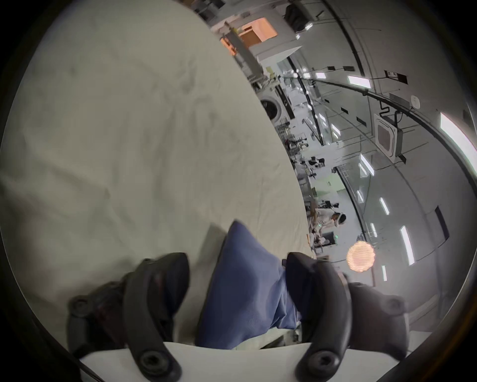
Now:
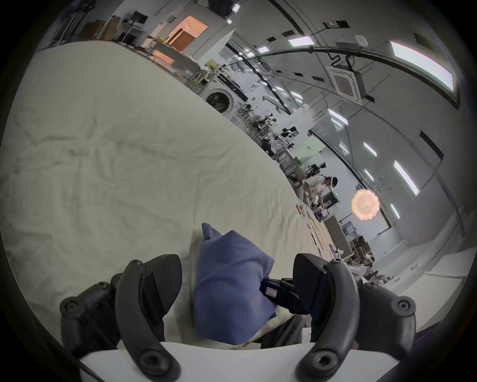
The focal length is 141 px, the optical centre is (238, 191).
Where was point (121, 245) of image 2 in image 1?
[206, 232]
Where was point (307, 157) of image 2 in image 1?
[324, 192]
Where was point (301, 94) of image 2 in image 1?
[340, 130]
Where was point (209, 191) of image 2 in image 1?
[267, 198]
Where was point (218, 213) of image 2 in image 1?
[271, 222]
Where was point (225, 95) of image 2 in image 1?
[274, 106]
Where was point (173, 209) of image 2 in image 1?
[247, 206]
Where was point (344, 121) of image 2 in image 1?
[371, 171]
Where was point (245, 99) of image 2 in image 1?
[292, 117]
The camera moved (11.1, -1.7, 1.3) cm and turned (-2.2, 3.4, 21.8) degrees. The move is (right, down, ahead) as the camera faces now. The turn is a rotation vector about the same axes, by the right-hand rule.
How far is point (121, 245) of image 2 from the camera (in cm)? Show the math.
Same point in image 1: (206, 232)
Lens distortion: too large to triangulate
Depth ≈ 11.6 cm
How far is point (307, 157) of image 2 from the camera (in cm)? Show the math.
Same point in image 1: (324, 192)
Lens distortion: too large to triangulate
Depth ≈ 516.6 cm
